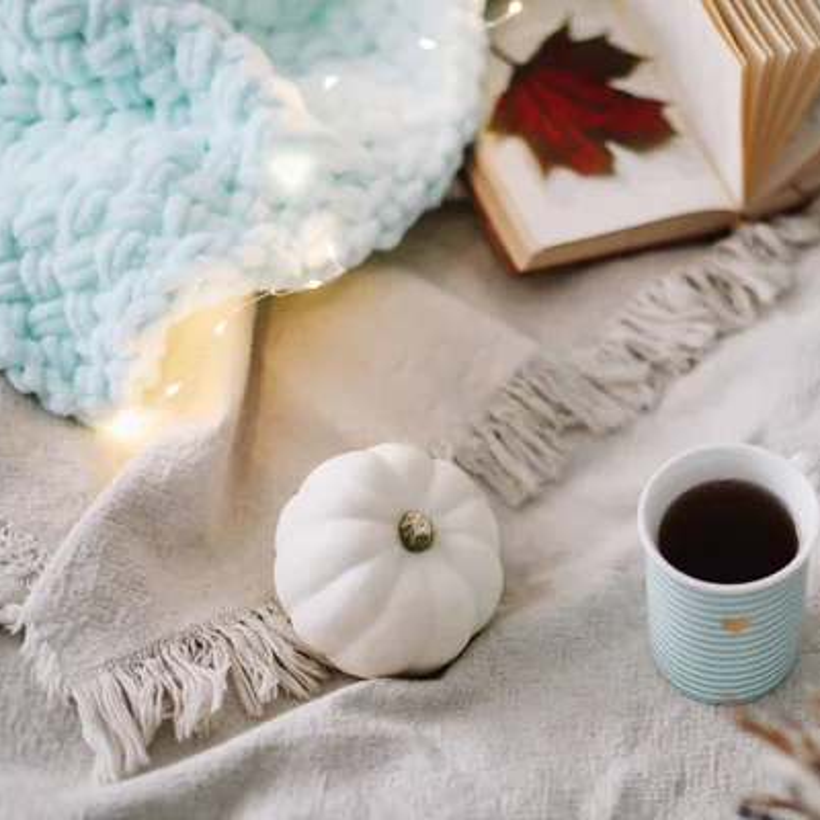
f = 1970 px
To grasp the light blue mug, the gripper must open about 6.7 centimeters.
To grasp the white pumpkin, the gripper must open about 10.0 centimeters.
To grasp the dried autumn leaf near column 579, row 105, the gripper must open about 9.1 centimeters.
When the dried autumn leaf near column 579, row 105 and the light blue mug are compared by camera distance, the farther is the dried autumn leaf.
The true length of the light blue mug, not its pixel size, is 10.8 centimeters.
